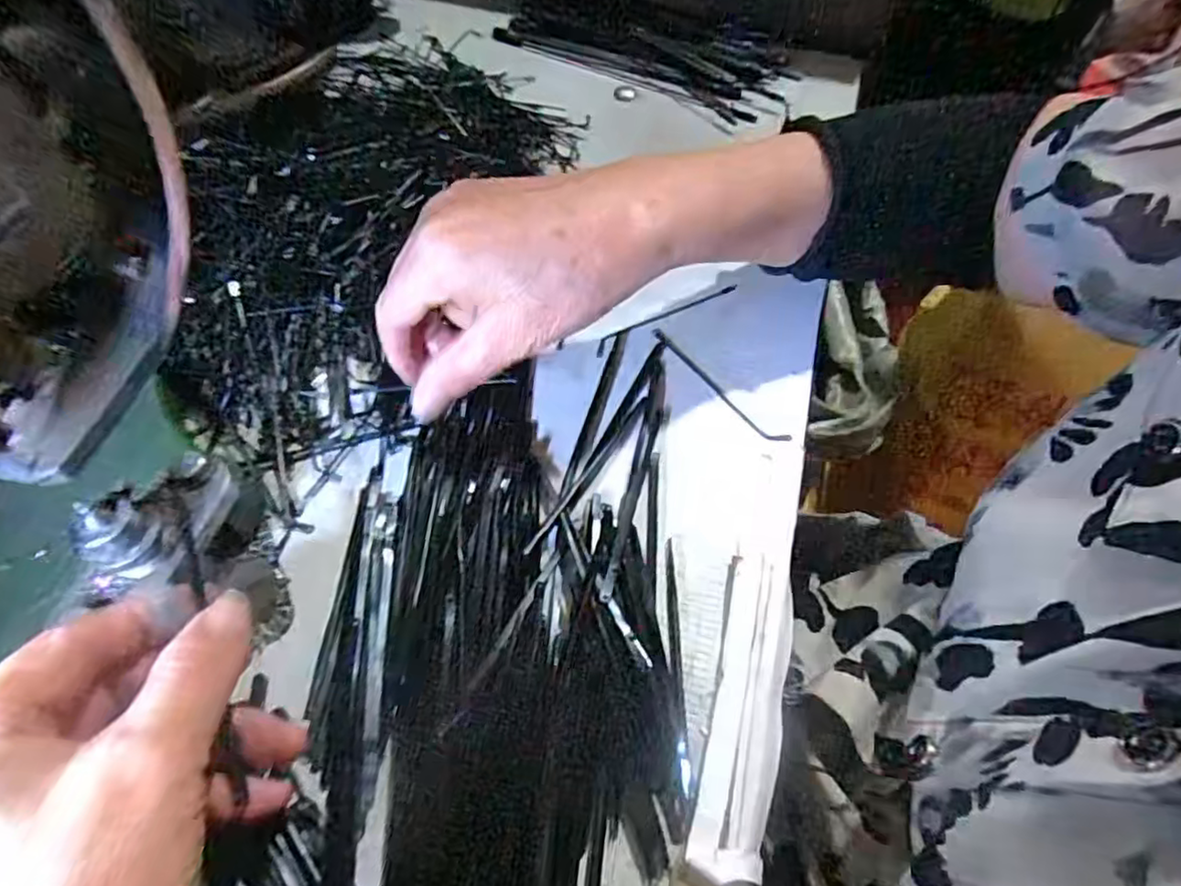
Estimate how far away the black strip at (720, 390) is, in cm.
31.1
